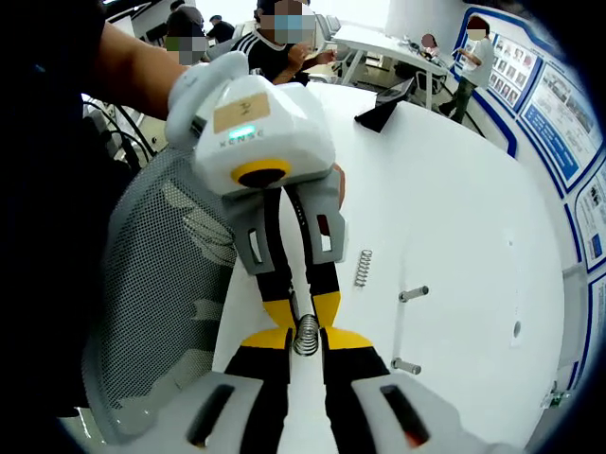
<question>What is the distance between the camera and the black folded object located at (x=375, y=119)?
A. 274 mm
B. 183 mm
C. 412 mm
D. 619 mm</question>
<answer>C.</answer>
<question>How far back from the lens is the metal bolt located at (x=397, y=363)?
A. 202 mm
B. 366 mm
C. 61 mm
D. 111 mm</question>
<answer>A.</answer>
